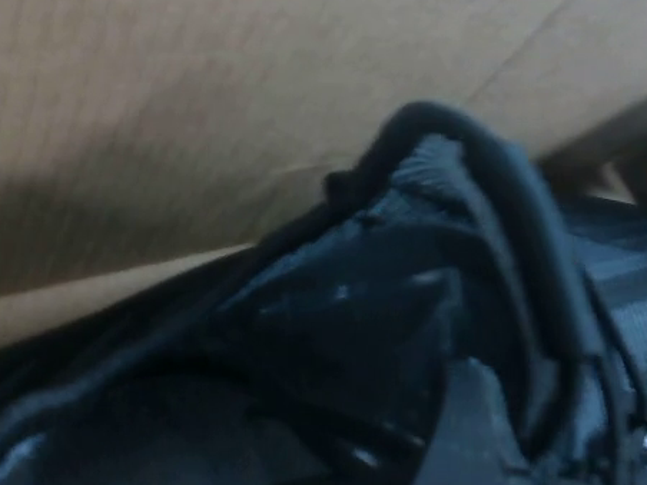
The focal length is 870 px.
Q1. The point at 305,209 — depth? Answer in a sentence.
A1. The camera is separated from the point at 305,209 by 22.7 cm.

Q2. The point at 530,40 — depth? Answer in a sentence.
A2. The camera is separated from the point at 530,40 by 18.4 cm.

Q3. The point at 412,98 — depth? Answer in a sentence.
A3. The camera is separated from the point at 412,98 by 18.6 cm.

